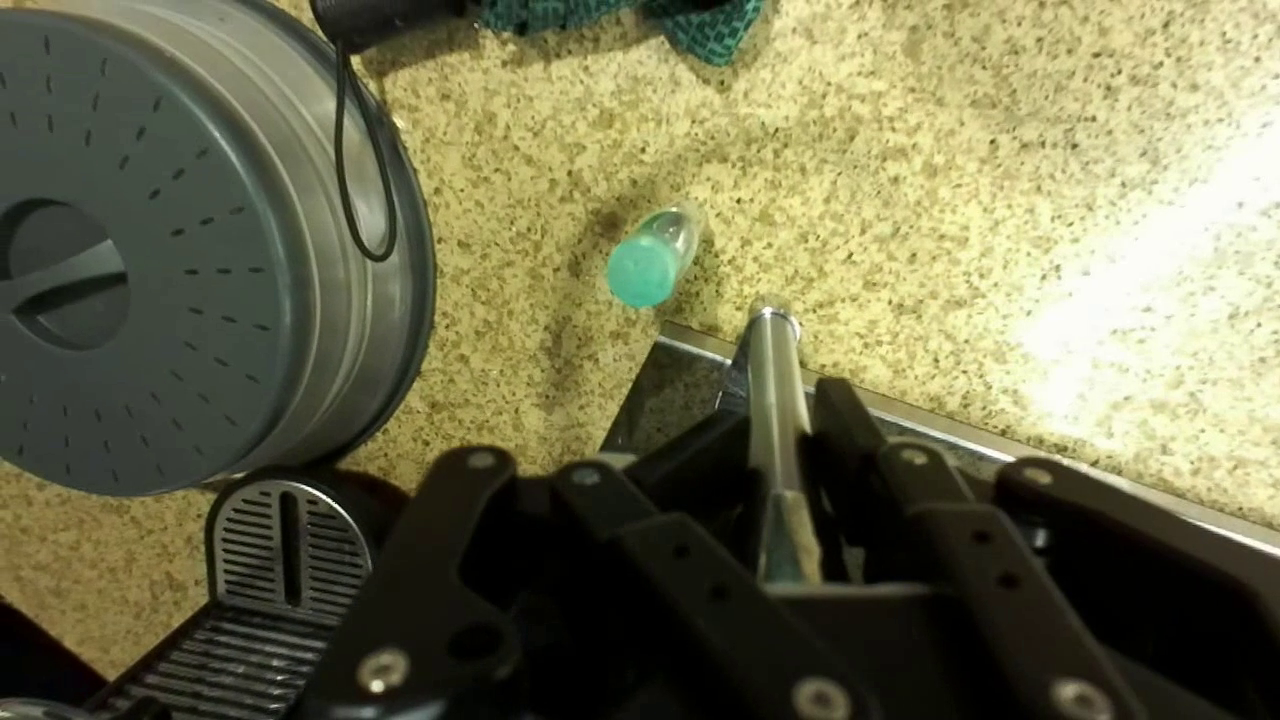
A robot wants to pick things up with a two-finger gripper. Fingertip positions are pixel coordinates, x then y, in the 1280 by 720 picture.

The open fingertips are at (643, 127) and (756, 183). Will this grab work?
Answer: No

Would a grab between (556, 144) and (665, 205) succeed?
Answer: No

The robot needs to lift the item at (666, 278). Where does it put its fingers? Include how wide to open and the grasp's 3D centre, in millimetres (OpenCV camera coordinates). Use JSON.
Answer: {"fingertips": [[605, 220], [711, 279]], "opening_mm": 45, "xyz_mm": [5, -41, 271]}

